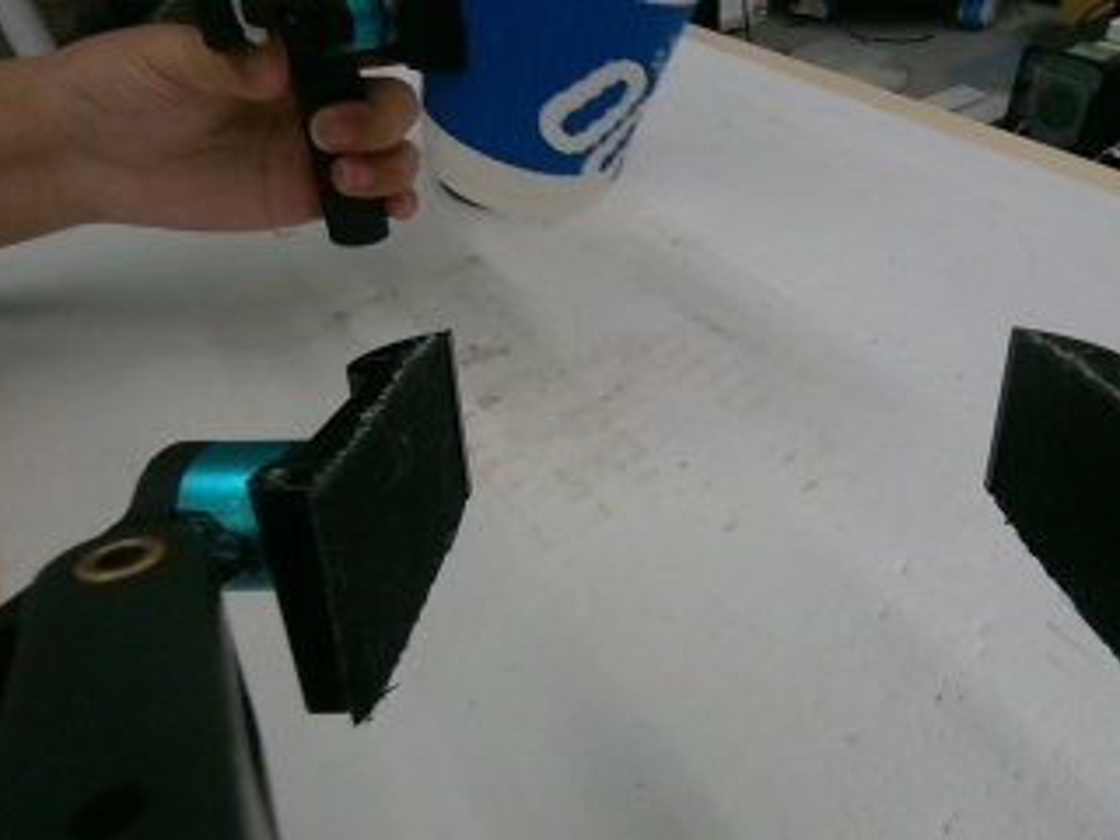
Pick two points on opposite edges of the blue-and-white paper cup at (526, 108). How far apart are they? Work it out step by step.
Actual span: about 6.0 cm
Endpoints: (425, 108), (642, 108)
Span in the image = 642 - 425 = 217 px
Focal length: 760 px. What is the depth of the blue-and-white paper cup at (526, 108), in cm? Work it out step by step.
Depth = focal length * actual span / span in the image = 760 * 6.0 / 217 = 21.0 cm
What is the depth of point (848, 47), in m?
2.64
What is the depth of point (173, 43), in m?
0.23
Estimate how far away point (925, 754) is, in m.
0.19
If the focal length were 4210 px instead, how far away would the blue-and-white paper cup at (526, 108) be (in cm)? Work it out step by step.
Depth = focal length * actual span / span in the image = 4210 * 6.0 / 217 = 116.4 cm
